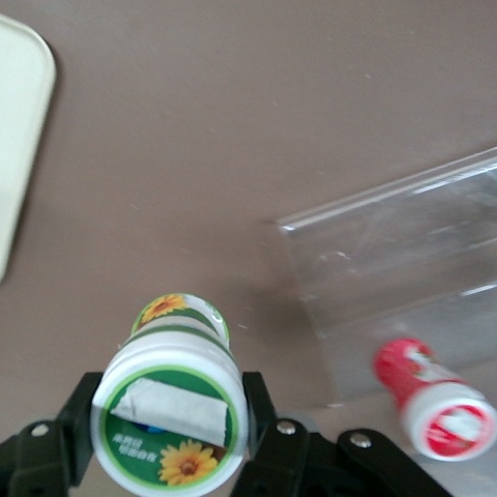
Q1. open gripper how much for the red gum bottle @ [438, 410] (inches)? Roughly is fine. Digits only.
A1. 2

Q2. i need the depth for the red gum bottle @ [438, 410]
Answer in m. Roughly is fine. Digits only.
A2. 0.27

